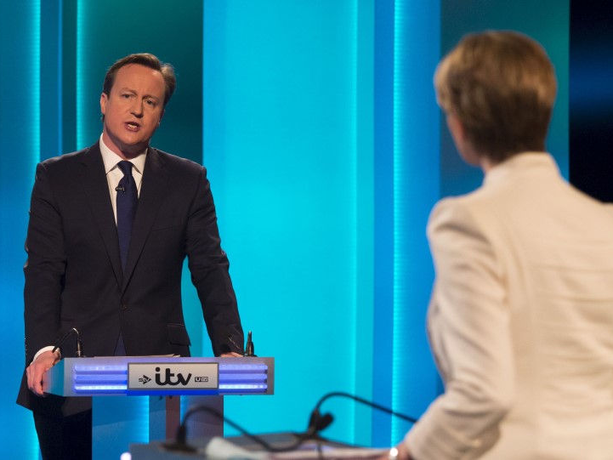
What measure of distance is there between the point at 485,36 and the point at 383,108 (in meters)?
6.34

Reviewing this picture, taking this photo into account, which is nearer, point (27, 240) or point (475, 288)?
point (475, 288)

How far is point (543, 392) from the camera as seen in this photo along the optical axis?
2896 millimetres

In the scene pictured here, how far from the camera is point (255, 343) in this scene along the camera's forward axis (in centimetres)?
920

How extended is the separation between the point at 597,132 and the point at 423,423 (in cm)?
607

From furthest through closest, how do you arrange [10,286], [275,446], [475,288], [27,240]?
[10,286] > [27,240] > [275,446] > [475,288]

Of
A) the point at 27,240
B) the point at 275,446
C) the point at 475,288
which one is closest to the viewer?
the point at 475,288

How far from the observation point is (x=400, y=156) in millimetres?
9265

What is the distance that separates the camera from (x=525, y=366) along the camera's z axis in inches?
114

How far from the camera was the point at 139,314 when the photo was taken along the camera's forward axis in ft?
20.1

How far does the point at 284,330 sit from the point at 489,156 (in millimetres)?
6277

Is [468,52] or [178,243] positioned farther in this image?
[178,243]

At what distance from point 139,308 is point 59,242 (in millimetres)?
343

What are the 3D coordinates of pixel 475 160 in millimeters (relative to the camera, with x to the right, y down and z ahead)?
(278, -114, 3177)

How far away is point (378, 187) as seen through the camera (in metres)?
9.44

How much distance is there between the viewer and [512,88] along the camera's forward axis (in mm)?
3013

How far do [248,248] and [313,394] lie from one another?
30.9 inches

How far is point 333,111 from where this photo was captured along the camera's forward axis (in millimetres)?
9570

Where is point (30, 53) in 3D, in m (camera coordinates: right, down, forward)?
(-1.25, -0.80, 8.77)

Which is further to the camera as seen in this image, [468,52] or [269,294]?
[269,294]

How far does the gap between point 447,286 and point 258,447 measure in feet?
2.19

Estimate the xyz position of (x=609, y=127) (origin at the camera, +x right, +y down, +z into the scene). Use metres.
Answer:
(1.38, -0.46, 8.81)

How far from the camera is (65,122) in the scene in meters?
8.59
